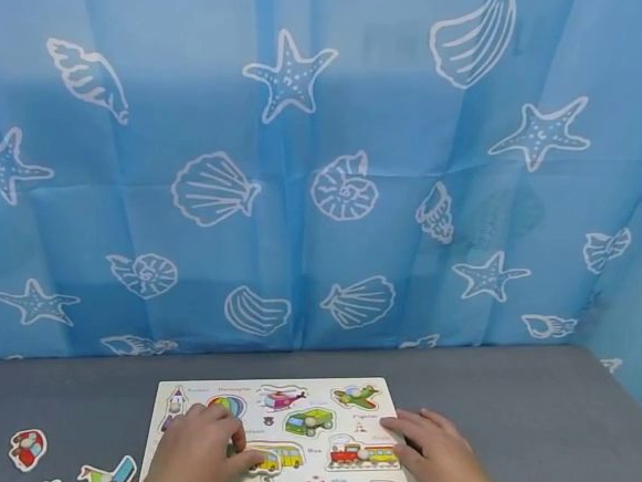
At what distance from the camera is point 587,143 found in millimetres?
627

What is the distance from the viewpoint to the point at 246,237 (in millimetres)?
625

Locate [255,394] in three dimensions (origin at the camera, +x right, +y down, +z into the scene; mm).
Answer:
(-84, 219, 655)

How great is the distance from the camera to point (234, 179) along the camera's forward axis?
0.589m

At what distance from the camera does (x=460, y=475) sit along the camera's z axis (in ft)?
1.626

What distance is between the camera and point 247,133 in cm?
56.4

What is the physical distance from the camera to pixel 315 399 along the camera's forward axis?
0.656m

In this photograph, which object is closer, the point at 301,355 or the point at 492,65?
the point at 492,65

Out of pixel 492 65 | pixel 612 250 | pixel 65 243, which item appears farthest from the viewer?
pixel 612 250

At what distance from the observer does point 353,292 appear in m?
0.678

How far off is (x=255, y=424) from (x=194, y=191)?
0.315 meters

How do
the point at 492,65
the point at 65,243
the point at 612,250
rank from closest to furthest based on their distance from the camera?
the point at 492,65
the point at 65,243
the point at 612,250

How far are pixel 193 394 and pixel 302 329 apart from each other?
0.178 meters

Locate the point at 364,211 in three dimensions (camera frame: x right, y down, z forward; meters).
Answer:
(0.049, -0.037, 0.618)

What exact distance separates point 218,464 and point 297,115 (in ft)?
1.290

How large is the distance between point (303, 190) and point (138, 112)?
200mm

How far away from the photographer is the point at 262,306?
0.675 meters

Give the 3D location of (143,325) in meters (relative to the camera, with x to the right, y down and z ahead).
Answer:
(-0.244, 0.128, 0.693)

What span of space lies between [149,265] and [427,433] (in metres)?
0.389

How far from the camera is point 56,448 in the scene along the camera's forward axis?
559mm

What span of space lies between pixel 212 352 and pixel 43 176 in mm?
347

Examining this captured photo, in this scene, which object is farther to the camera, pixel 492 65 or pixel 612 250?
pixel 612 250
